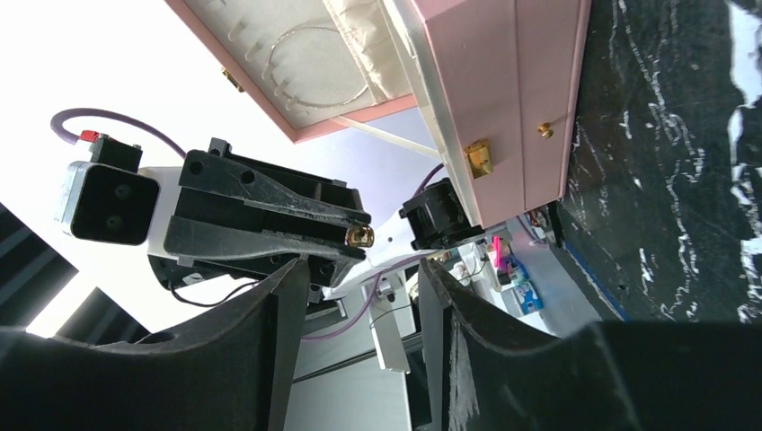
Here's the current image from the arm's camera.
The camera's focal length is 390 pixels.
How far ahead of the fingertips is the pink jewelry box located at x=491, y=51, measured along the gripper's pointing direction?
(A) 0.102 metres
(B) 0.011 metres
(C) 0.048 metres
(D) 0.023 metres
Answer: (A)
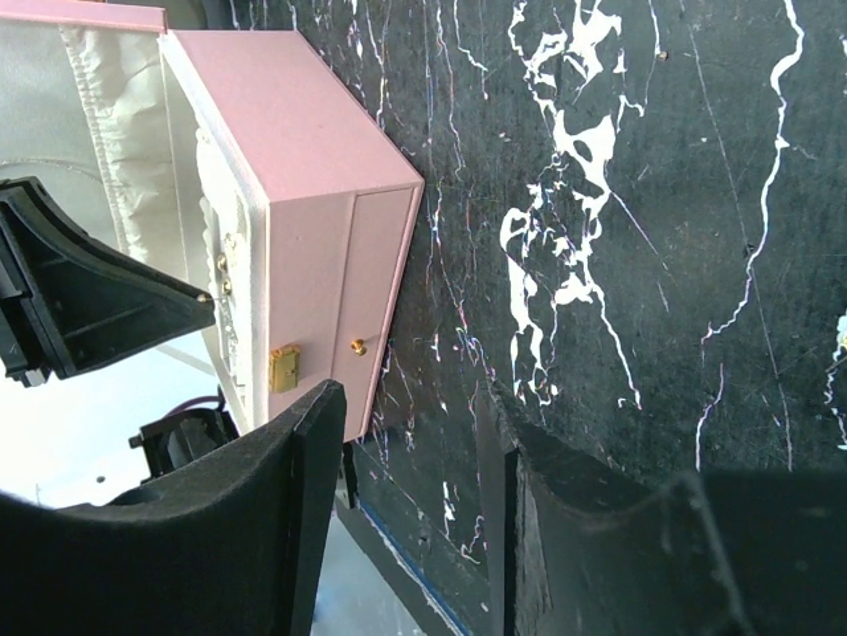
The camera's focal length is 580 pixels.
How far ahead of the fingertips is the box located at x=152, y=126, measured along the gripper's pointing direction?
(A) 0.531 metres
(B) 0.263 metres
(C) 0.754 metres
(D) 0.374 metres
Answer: (B)
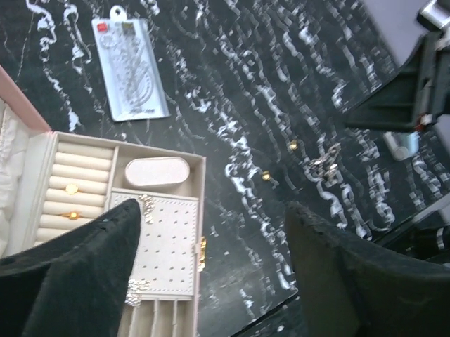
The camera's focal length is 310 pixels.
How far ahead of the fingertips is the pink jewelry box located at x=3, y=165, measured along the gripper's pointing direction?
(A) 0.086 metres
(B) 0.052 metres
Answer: (A)
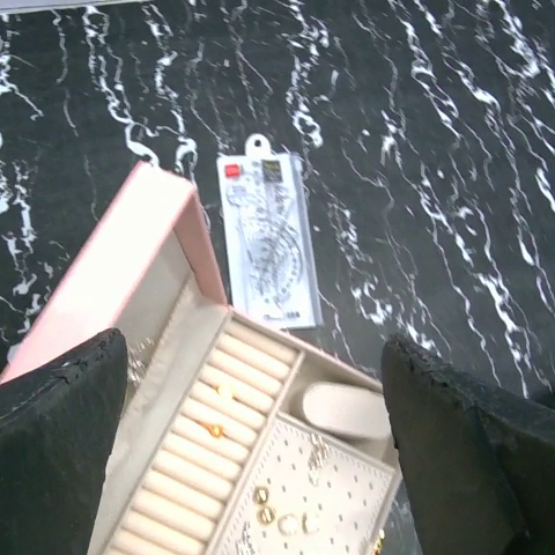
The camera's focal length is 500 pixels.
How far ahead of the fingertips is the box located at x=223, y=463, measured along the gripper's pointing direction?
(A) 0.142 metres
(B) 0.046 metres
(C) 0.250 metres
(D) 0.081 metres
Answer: (B)
